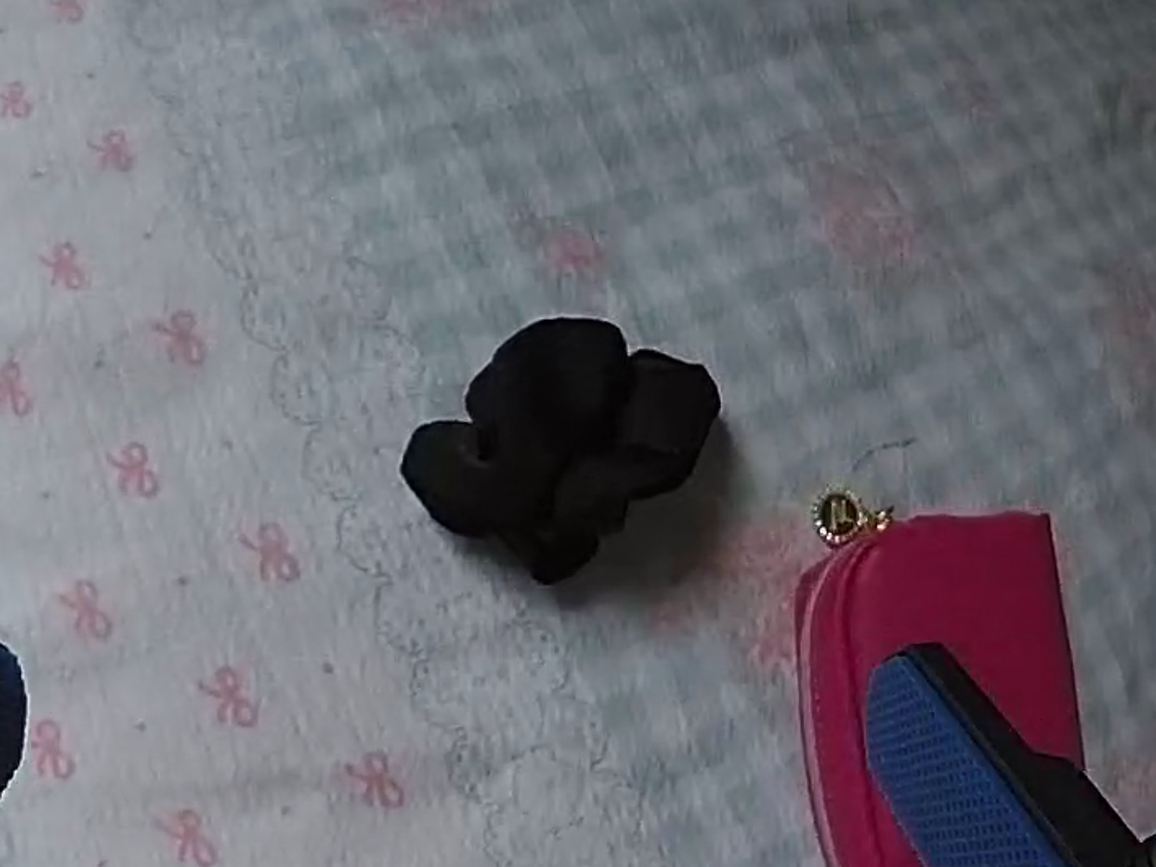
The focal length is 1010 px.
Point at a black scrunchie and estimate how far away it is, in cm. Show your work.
Location: (579, 426)
Edges: (469, 537), (655, 350)
Size in pixels = √((655 − 469)² + (537 − 350)²) = 264 px
Real size ≈ 6.3 cm
Distance from the camera = focal length × real size / size in pixels = 1010 × 6.3 / 264 = 24.1 cm
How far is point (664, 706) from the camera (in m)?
0.238
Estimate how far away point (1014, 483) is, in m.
0.262
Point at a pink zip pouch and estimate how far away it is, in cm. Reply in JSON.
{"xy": [979, 587], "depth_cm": 21.1}
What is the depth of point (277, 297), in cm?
26.3
